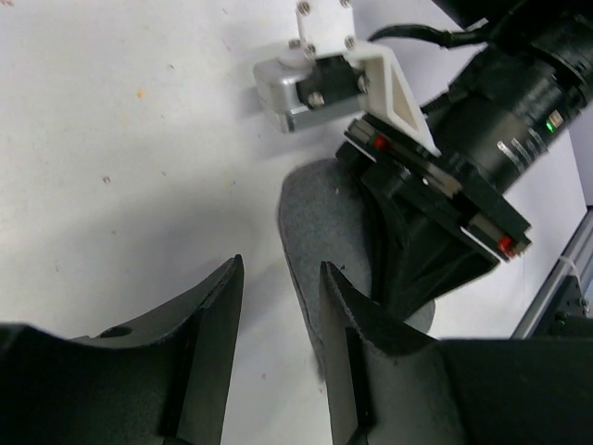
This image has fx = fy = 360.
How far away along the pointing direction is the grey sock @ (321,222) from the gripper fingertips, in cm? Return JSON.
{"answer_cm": 6.3}
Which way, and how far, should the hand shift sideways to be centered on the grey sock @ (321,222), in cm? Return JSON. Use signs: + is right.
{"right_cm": 2.2}
